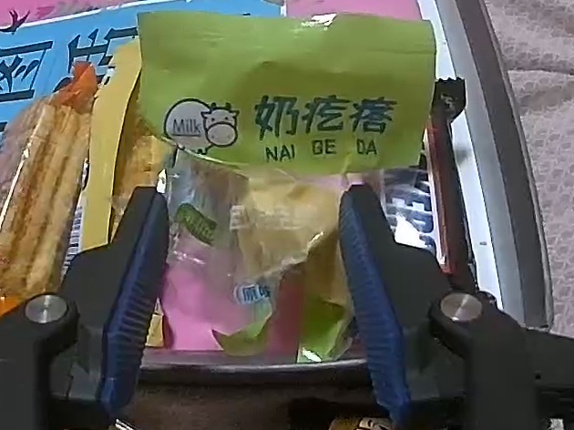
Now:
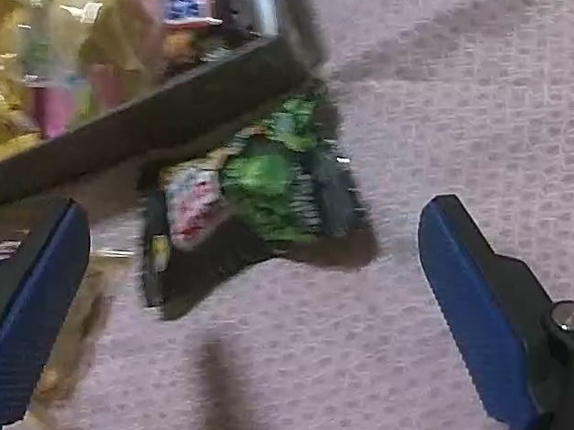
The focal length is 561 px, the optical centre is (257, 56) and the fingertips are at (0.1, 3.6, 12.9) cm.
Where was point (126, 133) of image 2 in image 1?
[308, 378]
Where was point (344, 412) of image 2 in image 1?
out of view
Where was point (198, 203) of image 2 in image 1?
out of view
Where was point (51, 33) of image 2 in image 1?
[233, 221]
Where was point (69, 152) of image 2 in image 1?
[217, 377]
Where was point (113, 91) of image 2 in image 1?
[296, 319]
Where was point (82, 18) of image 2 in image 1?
[302, 229]
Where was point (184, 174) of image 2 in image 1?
out of view
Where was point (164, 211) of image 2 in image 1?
out of view
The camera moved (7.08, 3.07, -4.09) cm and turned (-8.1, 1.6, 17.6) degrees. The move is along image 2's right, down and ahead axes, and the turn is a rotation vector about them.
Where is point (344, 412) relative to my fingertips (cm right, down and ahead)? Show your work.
In image 1: out of view, so can't triangulate
Depth ~ 11.9 cm
Right of the camera ~ 2.2 cm
Down from the camera ~ 8.9 cm
From the fingertips = (right, down, depth) - fingertips = (2.2, 8.9, 11.9) - (0.1, 3.6, 12.9) = (2.1, 5.3, -1.0) cm
If I closed now, would that point be between the fingertips? no
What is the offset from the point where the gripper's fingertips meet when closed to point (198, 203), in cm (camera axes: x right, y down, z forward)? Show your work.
In image 1: out of view, so can't triangulate
Depth ~ 14.7 cm
Right of the camera ~ -1.6 cm
Down from the camera ~ 4.0 cm
From the fingertips = (right, down, depth) - fingertips = (-1.6, 4.0, 14.7) - (0.1, 3.6, 12.9) = (-1.7, 0.4, 1.8) cm
If I closed now, would that point be between the fingertips? no
